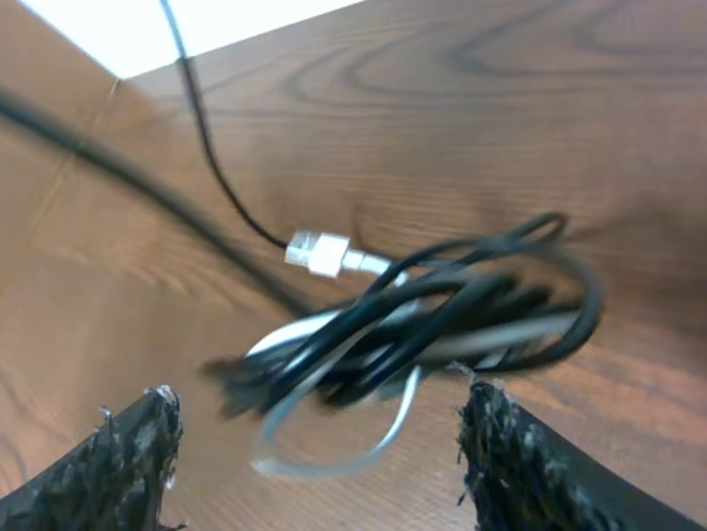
- Along the viewing direction, how far away is point <285, 129>?
- roughly 48.2 cm
- What is the depth value of point <136, 245>?
- roughly 55.1 cm
- If I'm looking through this camera, how far away is point <576, 286>?
- roughly 26.7 cm
- Distance between point <672, 37> and point <102, 248> please
- roughly 60.8 cm
- How far off is point <617, 56> from whoever took this picture?
- roughly 31.4 cm
- depth of point <448, 124>
- roughly 36.6 cm
